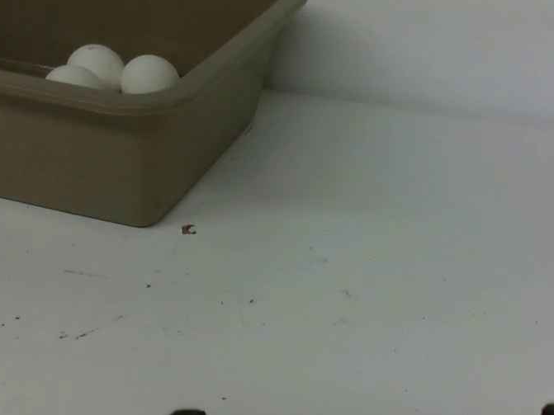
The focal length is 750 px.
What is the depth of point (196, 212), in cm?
44.3
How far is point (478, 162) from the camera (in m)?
0.522
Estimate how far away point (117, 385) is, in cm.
32.7
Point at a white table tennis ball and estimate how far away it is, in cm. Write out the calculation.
Pixel: (150, 74)
Edge pixels: (121, 78), (175, 69)
Size in the image = sqrt((175 - 121)**2 + (78 - 69)**2) = 55 px
Physical size ~ 3.7 cm
Depth = focal length * physical size / size in the image = 750 * 3.7 / 55 = 50.5 cm
